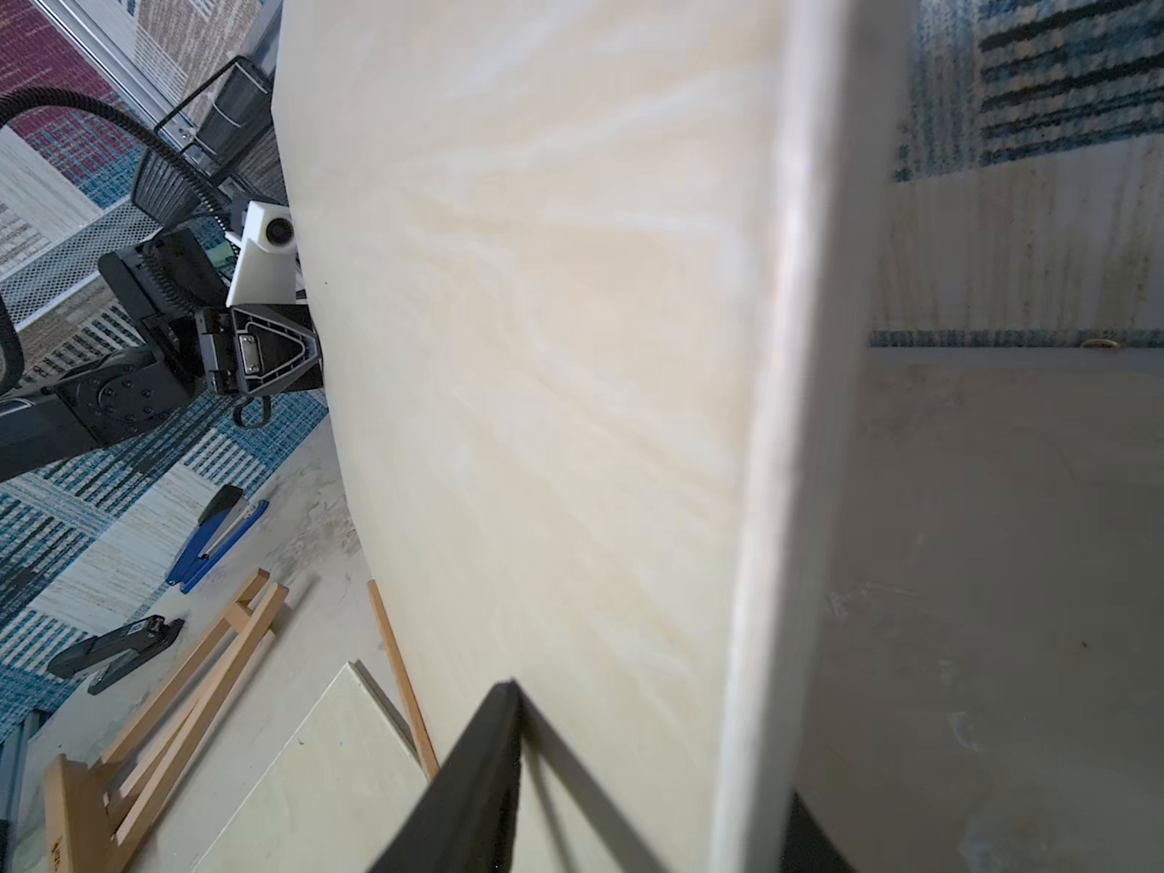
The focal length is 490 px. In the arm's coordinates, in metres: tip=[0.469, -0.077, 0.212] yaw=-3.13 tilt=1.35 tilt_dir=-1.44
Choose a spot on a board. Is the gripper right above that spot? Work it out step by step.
Board: pixel (561, 378)
Going straight down, the gripper lands at: (611, 712)
Gap right in the picture ≈ 0.026 m (as if seen from straight overhead; perspective puts the point's pixel left of the landing spot)
Gap up in the picture ≈ 0.007 m
Picture right, in the arm's axes = (cos(yaw), sin(yaw)) = (cos(-3.13), sin(-3.13)) = (-1.000, -0.012)
Picture up, in the arm's axes = (-sin(yaw), cos(yaw)) = (0.012, -1.000)
Move = gap right × picture right + gap up × picture up = 0.026 × (-1.000, -0.012) + 0.007 × (0.012, -1.000) = (-0.026, -0.007) m
Goal = tip + move = (0.469, -0.077) + (-0.026, -0.007) = (0.443, -0.084) m
Length of the move = √((-0.026)² + (-0.007)²) = 0.027 m
Lined up (within 0.02 m)? 0.027 ≥ 0.02, so no
